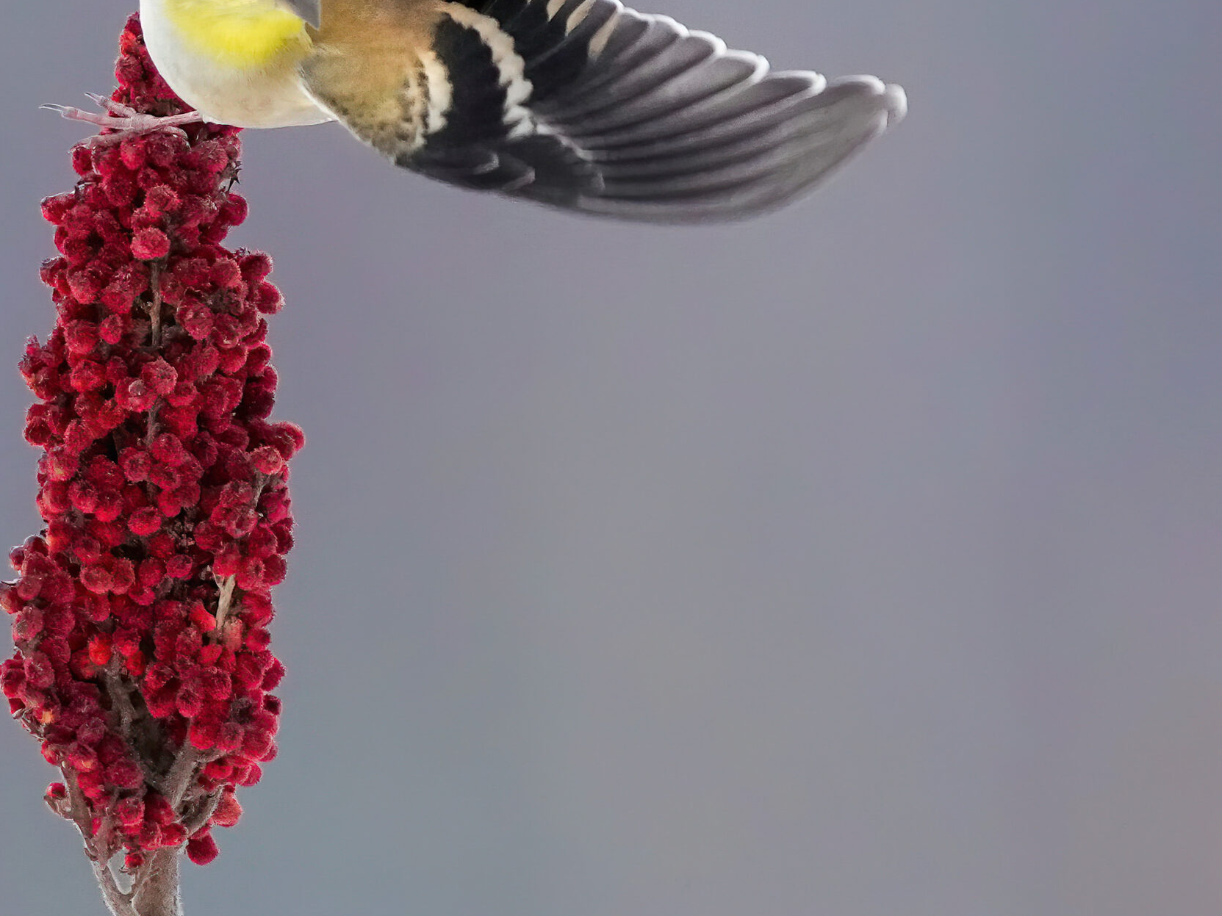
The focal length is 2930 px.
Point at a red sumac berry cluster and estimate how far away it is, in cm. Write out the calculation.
Pixel: (148, 490)
Endpoints: (134, 15), (134, 866)
Size in the image = 866 - 15 = 851 px
Actual size ≈ 11.2 cm
Distance from the camera = focal length * actual size / size in the image = 2930 * 11.2 / 851 = 38.6 cm
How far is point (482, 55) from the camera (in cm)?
36.0
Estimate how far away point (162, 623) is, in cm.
38.6
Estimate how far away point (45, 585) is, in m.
0.38
